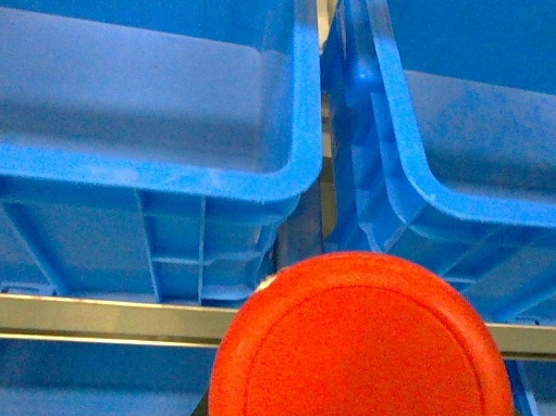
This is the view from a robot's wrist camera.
does the red button seen at 361,367 sit closer to the lens than the spot at pixel 254,110 does
Answer:
Yes.
Tell me the distance from the viewpoint to the spot at pixel 187,229. Give it in cm.
Answer:
22 centimetres.
Which object lies further away from the lens, the spot at pixel 504,128 or the spot at pixel 111,194?
Answer:
The spot at pixel 504,128.
